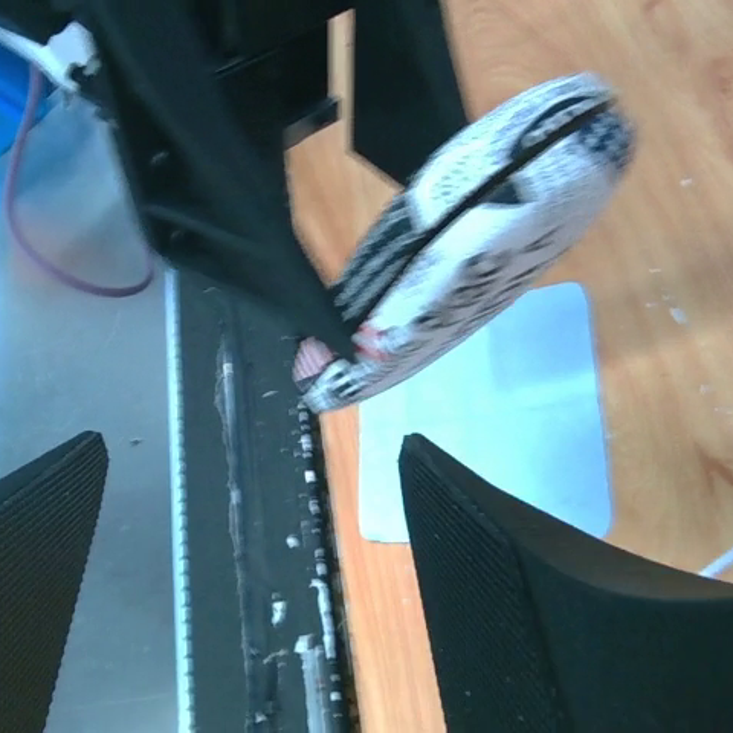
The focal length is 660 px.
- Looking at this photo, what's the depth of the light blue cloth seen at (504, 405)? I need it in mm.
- Around 356 millimetres.
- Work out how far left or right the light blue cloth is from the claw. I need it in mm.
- That's 129 millimetres to the right.
